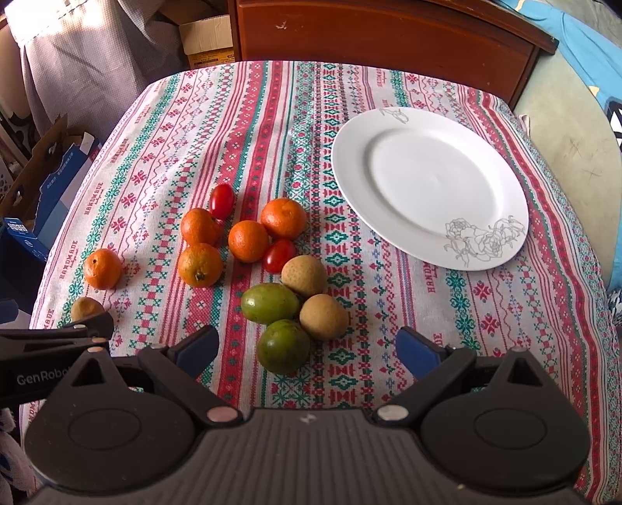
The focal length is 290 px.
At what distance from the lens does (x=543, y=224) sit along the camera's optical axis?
227mm

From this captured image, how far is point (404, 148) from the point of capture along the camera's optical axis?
26.5 centimetres

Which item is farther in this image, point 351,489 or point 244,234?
point 244,234

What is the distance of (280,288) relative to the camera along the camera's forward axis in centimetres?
17.7

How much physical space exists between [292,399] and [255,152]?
21.6cm

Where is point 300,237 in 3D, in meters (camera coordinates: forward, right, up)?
(0.219, -0.005, 0.017)

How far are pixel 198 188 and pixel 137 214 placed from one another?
6.1cm

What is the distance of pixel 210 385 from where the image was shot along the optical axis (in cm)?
16.1

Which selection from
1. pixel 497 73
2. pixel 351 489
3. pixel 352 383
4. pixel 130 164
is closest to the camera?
pixel 351 489

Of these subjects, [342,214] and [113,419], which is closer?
[113,419]

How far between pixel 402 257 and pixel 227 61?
20.58 inches

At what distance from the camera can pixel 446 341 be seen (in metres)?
0.18

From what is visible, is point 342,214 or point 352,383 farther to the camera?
point 342,214

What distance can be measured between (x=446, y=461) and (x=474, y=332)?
17.5 cm

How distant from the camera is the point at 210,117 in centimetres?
29.3

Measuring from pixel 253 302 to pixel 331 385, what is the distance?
0.07 metres

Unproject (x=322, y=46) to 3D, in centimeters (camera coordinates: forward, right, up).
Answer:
(31.9, 2.1, 29.7)

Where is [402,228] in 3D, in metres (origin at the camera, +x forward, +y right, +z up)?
(0.212, 0.073, 0.025)

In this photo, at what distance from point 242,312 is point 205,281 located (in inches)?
1.32

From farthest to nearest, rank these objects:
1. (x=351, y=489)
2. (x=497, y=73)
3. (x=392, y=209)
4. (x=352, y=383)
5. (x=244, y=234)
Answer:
(x=497, y=73) → (x=392, y=209) → (x=244, y=234) → (x=352, y=383) → (x=351, y=489)

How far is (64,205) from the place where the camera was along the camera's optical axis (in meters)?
0.38

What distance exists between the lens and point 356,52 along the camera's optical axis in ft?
1.06

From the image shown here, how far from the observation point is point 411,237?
20.8 cm
